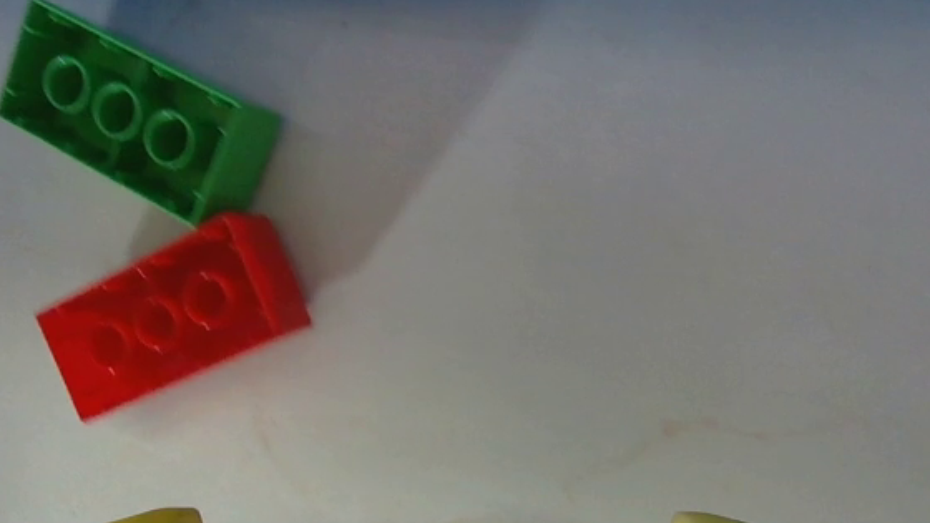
Input: To spot the red lego at column 216, row 293 near the beginning of an edge-to-edge sweep of the photo, should the sweep begin at the right or left edge?
Output: left
Input: If you index the photo as a matrix with rows counted from the top, does the green brick at column 190, row 146 sit in a later row than the red lego at column 216, row 293?
Output: no
Input: After a pan to centre the green brick at column 190, row 146 that stops halfway, on which side of centre does the green brick at column 190, row 146 remain, left or right?
Output: left
